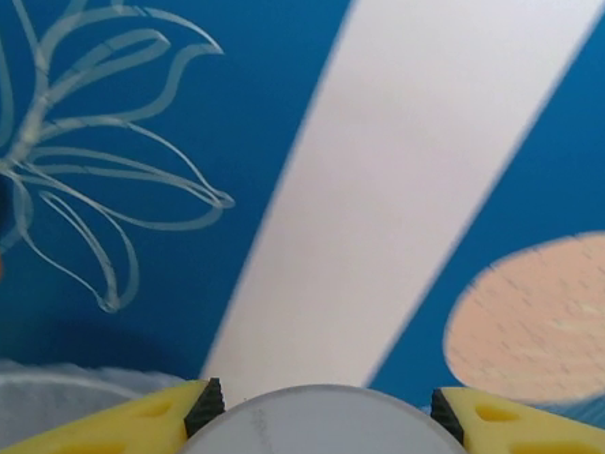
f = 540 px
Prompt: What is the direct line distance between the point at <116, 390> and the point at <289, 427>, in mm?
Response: 267

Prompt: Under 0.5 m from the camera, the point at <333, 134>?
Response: Yes

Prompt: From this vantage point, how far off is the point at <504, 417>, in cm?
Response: 7.7

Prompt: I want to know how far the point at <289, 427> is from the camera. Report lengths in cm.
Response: 7.4

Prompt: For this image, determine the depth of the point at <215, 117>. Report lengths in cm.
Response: 31.2

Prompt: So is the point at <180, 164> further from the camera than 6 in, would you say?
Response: Yes

